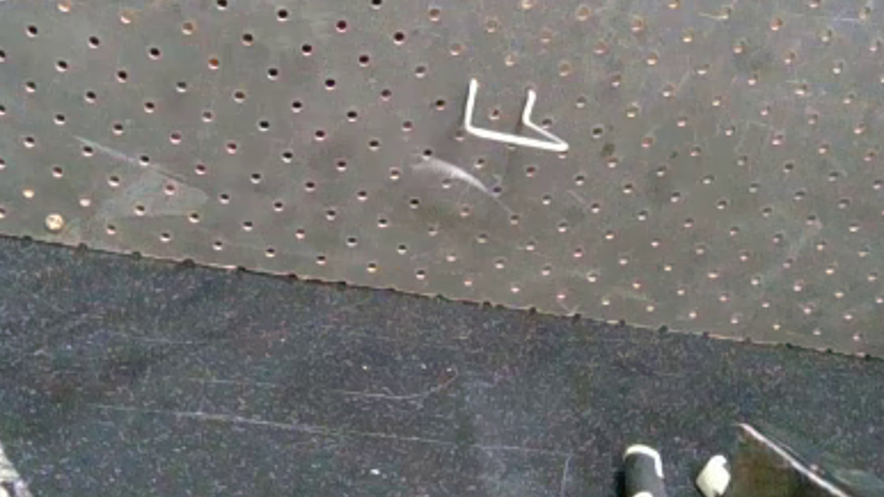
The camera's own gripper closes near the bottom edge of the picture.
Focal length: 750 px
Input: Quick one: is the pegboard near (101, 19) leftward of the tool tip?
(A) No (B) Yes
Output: (B) Yes
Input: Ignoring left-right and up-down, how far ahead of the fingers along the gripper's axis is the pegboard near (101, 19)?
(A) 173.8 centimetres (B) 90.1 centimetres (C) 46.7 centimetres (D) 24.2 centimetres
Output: (D) 24.2 centimetres
